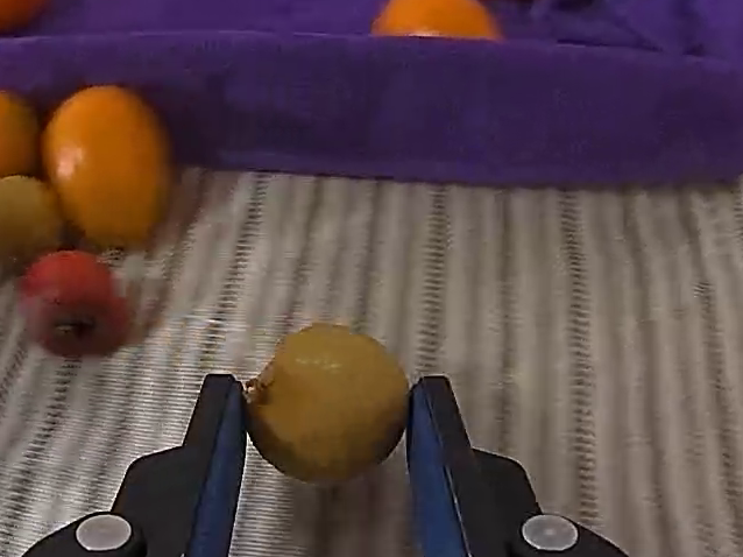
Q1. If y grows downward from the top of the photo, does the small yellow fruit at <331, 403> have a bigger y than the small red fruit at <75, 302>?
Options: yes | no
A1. yes

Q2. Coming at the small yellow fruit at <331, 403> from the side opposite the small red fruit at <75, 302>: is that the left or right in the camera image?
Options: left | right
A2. right

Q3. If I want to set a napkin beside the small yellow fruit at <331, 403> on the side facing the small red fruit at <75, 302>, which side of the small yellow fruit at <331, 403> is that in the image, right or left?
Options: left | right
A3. left

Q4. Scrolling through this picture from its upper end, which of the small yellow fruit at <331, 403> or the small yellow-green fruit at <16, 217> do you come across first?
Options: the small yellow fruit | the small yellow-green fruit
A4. the small yellow-green fruit

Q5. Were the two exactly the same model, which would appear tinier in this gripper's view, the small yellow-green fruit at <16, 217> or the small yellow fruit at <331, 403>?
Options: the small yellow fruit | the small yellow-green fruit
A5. the small yellow-green fruit

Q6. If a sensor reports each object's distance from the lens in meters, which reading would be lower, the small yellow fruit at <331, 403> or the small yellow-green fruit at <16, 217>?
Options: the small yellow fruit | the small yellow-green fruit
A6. the small yellow fruit

